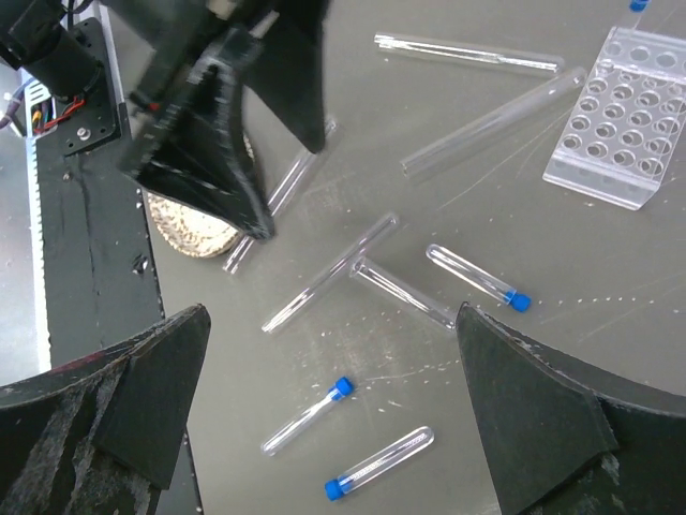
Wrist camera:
Input: A scan reads the image's pixels row by row starting from the bottom. Which does it reach first, the short tube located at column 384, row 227 or the blue-capped vial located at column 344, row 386?
Output: the blue-capped vial
Input: Once the picture is rotated 180 degrees, which would have the smaller top-origin y pixel value, the short tube or the blue-capped vial?
Output: the blue-capped vial
Input: Which direction in the picture, left or right, would the short tube travel if it were pushed directly toward the gripper?
Output: left
